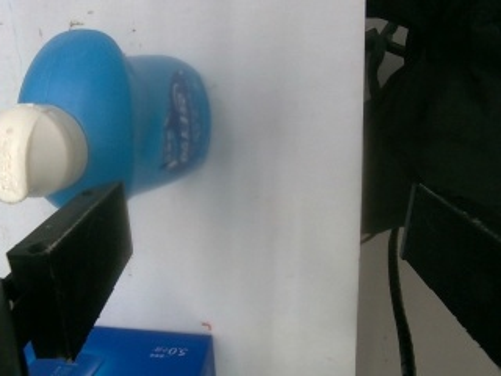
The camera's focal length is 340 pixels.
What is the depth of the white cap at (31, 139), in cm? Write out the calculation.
Actual size ≈ 3.3 cm
Edge pixels: (22, 103), (45, 194)
Apparent size = √((45 − 22)² + (194 − 103)²) = 94 px
Depth = focal length × actual size ÷ apparent size = 340 × 3.3 ÷ 94 = 11.9 cm
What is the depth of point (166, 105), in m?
0.200
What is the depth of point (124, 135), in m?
0.144
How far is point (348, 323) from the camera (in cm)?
32.3
